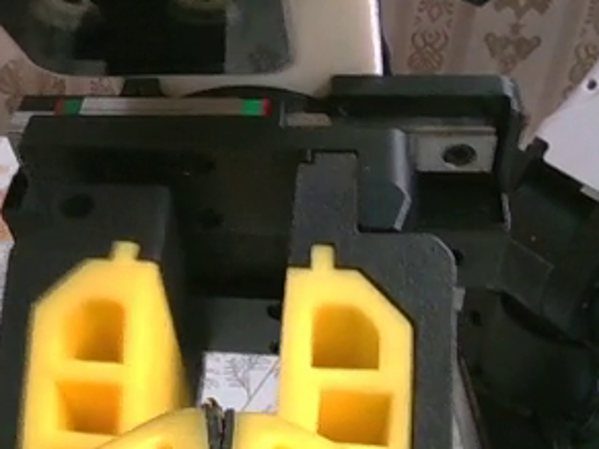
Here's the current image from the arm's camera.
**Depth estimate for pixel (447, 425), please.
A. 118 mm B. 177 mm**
A

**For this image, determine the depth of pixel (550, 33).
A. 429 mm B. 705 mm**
B

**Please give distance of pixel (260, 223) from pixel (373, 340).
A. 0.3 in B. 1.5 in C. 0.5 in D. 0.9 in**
B

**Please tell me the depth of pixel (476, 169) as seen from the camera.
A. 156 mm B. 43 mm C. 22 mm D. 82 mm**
A

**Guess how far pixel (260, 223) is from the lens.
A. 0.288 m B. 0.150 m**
B

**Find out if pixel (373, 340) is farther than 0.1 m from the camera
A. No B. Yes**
B

